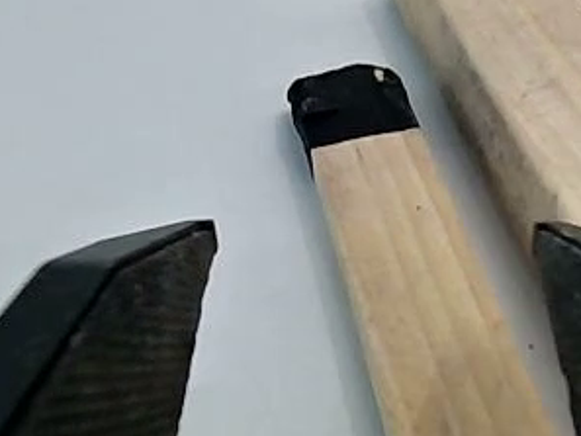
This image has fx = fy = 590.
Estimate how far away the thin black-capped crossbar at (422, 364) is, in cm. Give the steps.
Actual span ~ 2.7 cm
Edge pixels: (370, 382), (511, 335)
Span in pixels = sqrt((511 - 370)**2 + (382 - 335)**2) = 149 px
Distance = focal length * actual span / span in pixels = 590 * 2.7 / 149 = 10.7 cm
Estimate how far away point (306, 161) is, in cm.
14.1
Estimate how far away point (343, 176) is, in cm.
12.8
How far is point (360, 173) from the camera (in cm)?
12.9
